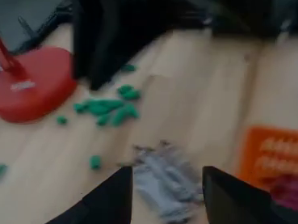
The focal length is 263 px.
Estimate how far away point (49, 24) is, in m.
0.511
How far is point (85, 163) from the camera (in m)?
0.311
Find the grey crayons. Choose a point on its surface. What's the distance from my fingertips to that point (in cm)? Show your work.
Where the fingertips would meet: at (172, 180), depth ≈ 11.0 cm
Grey crayons: at (163, 181), depth ≈ 27.2 cm
Forward = object depth − fingertip depth = 27.2 − 11.0 = 16.2 cm
Right of the fingertips ≈ 0.5 cm
Down from the fingertips ≈ 2.9 cm
Straight-line distance = √(forward² + right² + down²) = √(16.2² + 0.5² + 2.9²) = 16.5 cm
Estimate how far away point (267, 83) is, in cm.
32.8
